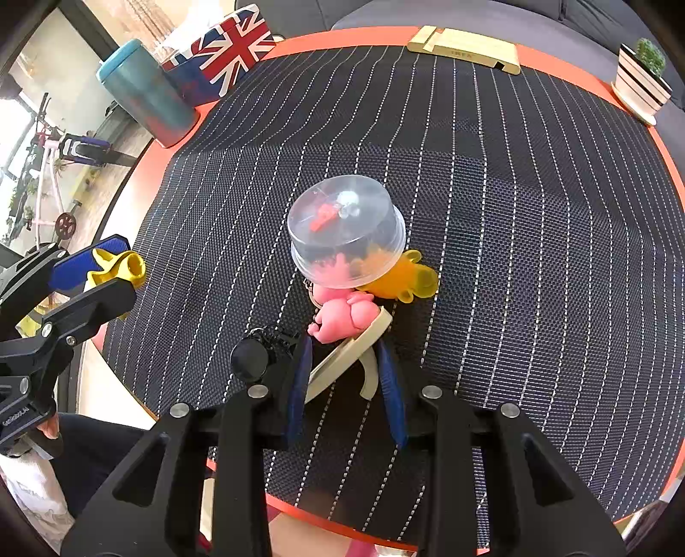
### So how far away from us is the point seen at (253, 360) in this picture?
approx. 12.9 centimeters

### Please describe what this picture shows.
A black gripper with blue inner pads reaches toward a clear plastic cup and several small objects, including pink and orange toys, on a dark mat with dashed white lines.

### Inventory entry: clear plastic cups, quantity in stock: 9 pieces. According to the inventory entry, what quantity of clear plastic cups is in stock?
The entry lists 9 pieces in stock.

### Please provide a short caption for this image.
Robotic gripper reaching for small toys on a striped mat

### How far is the orange toy seen at (410, 279) located from the point seen at (253, 360)?
approx. 9.0 centimeters

